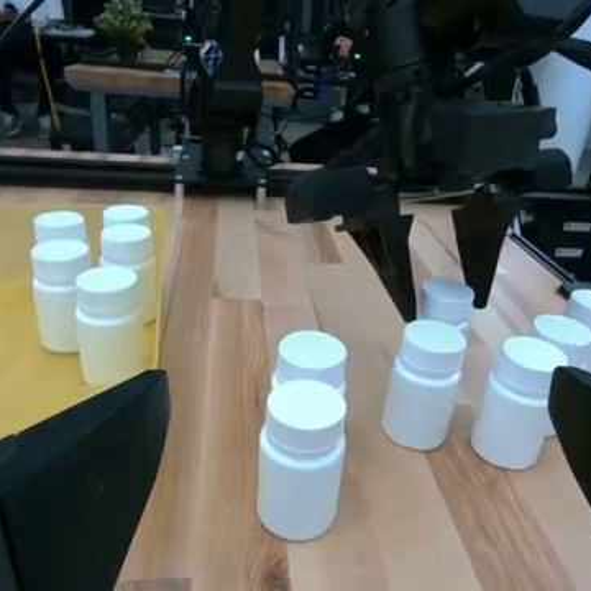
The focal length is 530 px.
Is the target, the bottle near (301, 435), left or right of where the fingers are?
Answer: left
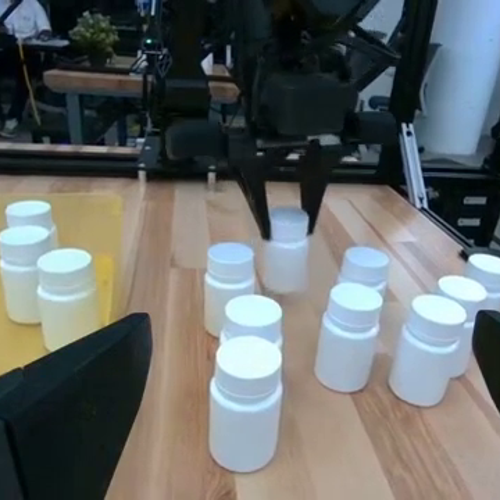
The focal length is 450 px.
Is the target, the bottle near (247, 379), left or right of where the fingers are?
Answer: left
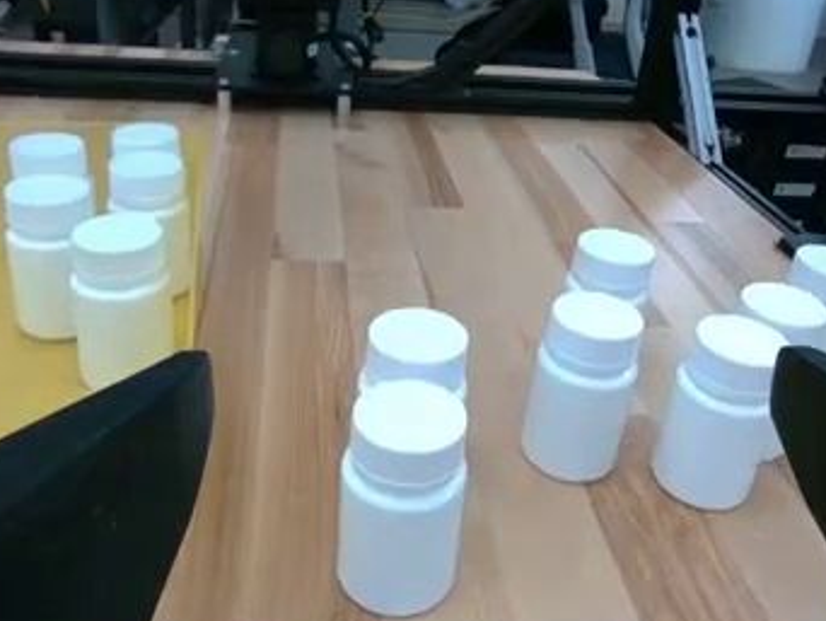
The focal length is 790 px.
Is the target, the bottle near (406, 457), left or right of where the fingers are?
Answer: left
